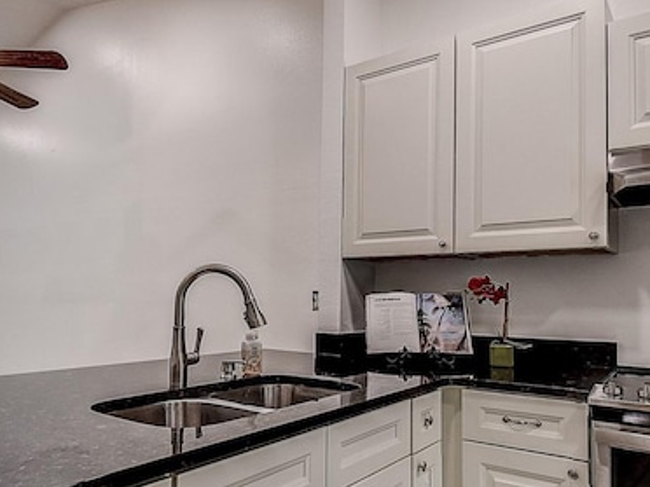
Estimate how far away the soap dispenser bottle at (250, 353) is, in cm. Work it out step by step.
Edges: (251, 329), (251, 376)
Actual span ≈ 16.5 cm
Span in the image = 376 - 329 = 47 px
Focal length ≈ 560 px
Distance from the camera = focal length · actual span / span in the image = 560 · 16.5 / 47 = 196.6 cm
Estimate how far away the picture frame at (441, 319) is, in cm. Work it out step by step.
Edges: (445, 292), (445, 354)
Actual span ≈ 24.9 cm
Span in the image = 354 - 292 = 62 px
Distance from the camera = focal length · actual span / span in the image = 560 · 24.9 / 62 = 224.9 cm
